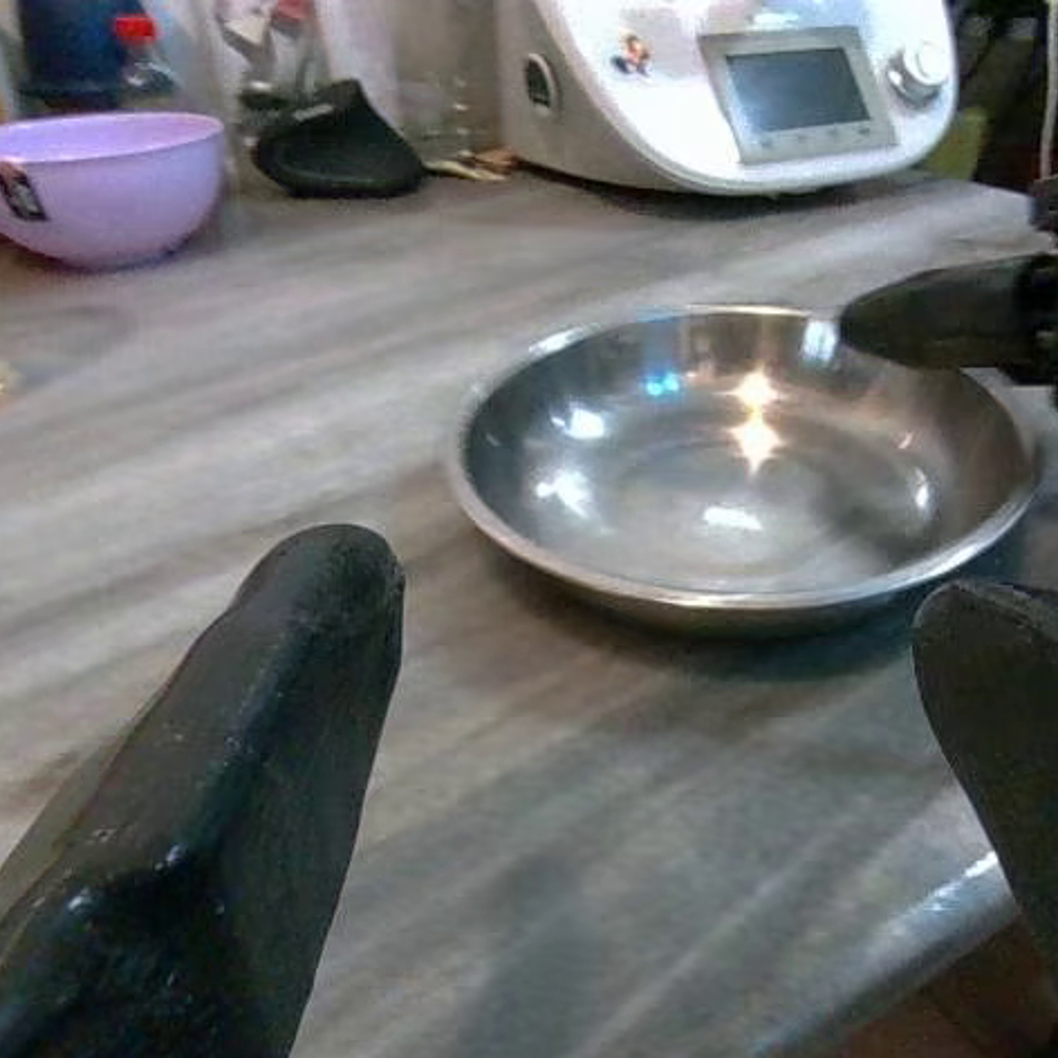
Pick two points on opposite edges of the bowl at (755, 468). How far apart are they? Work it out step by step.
True span: about 14.7 cm
Endpoints: (447, 468), (1032, 468)
Span in the image = 1032 - 447 = 585 px
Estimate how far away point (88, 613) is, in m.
0.229
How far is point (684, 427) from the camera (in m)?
0.300
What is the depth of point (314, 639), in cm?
7.4
